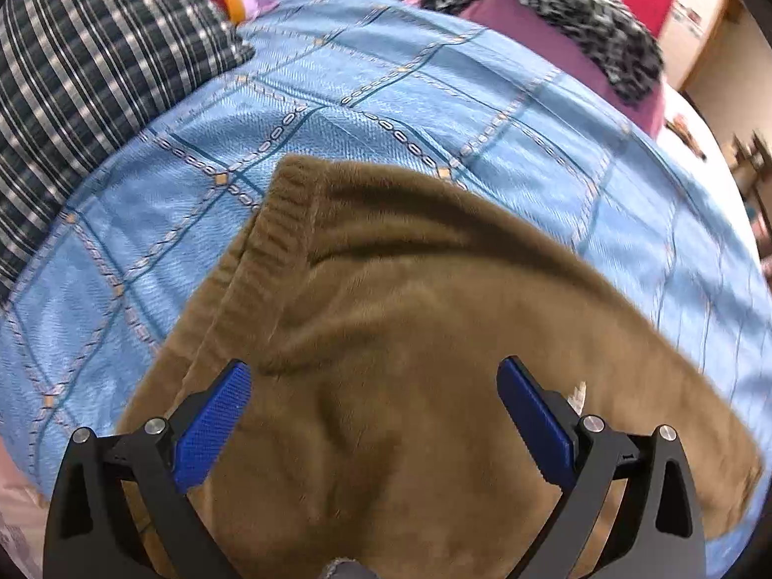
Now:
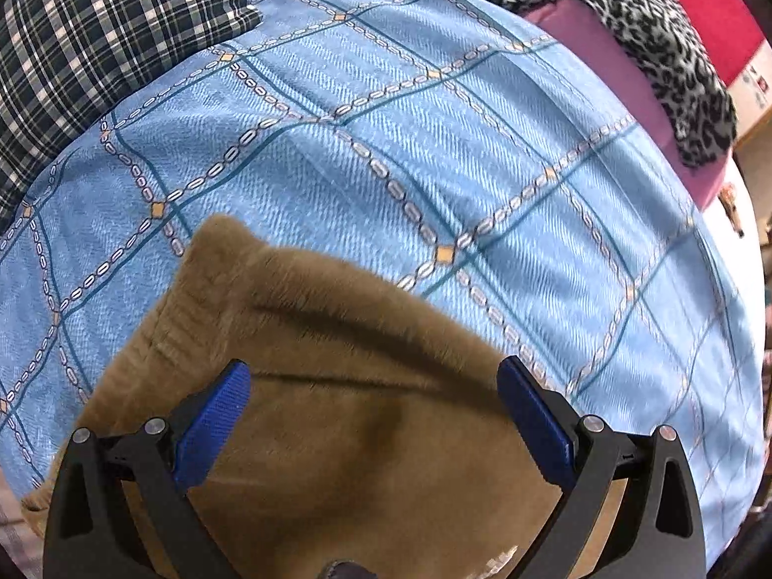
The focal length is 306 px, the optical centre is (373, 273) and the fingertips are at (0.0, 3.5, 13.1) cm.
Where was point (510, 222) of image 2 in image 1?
[483, 148]
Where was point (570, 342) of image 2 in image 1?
[555, 220]
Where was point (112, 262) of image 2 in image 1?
[179, 228]
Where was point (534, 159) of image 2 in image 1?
[488, 110]
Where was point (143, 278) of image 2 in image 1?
[216, 229]
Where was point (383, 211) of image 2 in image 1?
[395, 152]
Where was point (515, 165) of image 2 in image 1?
[476, 115]
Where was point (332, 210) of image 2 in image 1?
[361, 155]
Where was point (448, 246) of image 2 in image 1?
[444, 167]
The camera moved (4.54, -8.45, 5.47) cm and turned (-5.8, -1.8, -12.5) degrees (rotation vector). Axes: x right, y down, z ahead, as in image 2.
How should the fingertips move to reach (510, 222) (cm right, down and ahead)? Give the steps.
Same point in image 1: (483, 148)
Lens distortion: too large to triangulate
Estimated depth ≈ 19.5 cm
Right of the camera ≈ 9.5 cm
Down from the camera ≈ -3.5 cm
Offset = (right, down, depth) - fingertips = (9.5, -3.5, 19.5) - (0.0, 3.5, 13.1) = (9.5, -7.0, 6.4) cm
Between the fingers? no
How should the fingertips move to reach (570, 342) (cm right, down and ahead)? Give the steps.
Same point in image 1: (555, 220)
Lens distortion: too large to triangulate
Estimated depth ≈ 18.2 cm
Right of the camera ≈ 14.1 cm
Down from the camera ≈ 4.9 cm
Offset = (right, down, depth) - fingertips = (14.1, 4.9, 18.2) - (0.0, 3.5, 13.1) = (14.1, 1.4, 5.1) cm
Between the fingers? no
